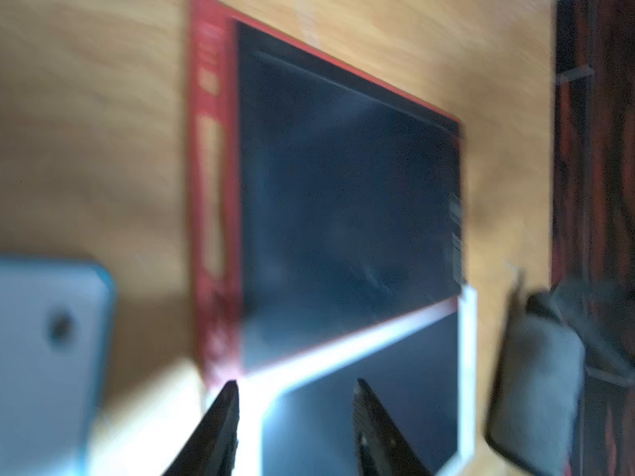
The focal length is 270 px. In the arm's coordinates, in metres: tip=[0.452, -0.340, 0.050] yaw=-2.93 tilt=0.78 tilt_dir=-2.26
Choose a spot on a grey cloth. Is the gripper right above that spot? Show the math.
Grey cloth: at (531, 425)
Where the gripper would land: (249, 361)
Error right in the picture ≈ 0.304 m
Error up in the picture ≈ -0.133 m
Picture right, in the arm's axes = (cos(yaw), sin(yaw)) = (cos(-2.93), sin(-2.93)) = (-0.978, -0.210)
Picture up, in the arm's axes = (-sin(yaw), cos(yaw)) = (0.210, -0.978)
Move = error right * picture right + error up * picture up = 0.304 * (-0.978, -0.210) + (-0.133) * (0.210, -0.978) = (-0.325, 0.066) m
Goal = tip + move = (0.452, -0.340) + (-0.325, 0.066) = (0.127, -0.274) m
Length of the move = sqrt((-0.325)^2 + 0.066^2) = 0.332 m
Lined up (within 0.02 m)? 0.332 >= 0.02, so no
